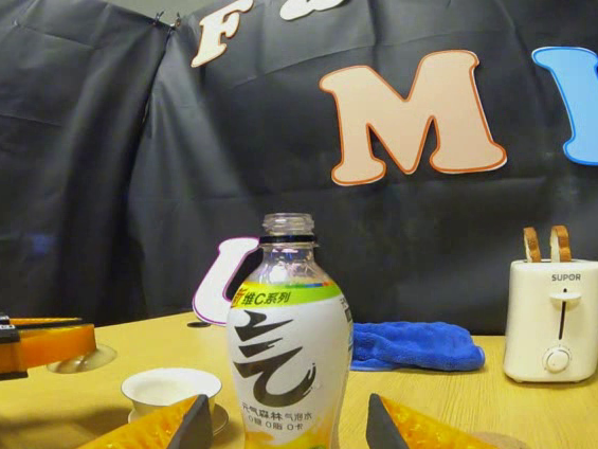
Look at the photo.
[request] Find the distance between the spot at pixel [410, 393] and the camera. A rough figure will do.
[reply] Approximately 13 in.
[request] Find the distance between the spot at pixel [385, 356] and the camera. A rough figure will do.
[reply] Approximately 17 in.
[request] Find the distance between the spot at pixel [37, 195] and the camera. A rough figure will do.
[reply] Approximately 32 in.
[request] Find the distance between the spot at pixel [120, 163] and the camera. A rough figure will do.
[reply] Approximately 45 in.
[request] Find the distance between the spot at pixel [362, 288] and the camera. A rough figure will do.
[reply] Approximately 29 in.
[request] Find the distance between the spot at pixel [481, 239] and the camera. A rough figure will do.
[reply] Approximately 23 in.
